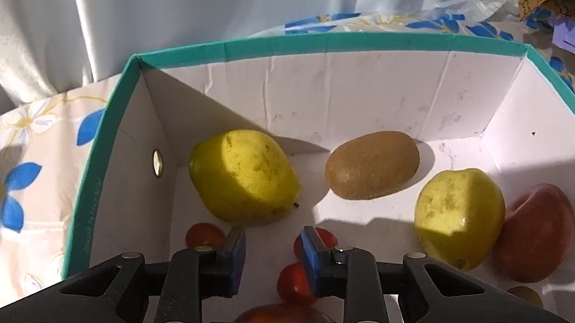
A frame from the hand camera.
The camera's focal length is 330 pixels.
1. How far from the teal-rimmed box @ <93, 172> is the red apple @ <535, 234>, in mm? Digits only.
243
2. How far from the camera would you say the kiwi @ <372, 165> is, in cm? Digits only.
21.3
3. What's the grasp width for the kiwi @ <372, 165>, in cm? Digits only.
4.5
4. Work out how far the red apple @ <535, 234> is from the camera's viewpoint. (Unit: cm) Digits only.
14.9
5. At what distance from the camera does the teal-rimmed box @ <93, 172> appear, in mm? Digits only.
129
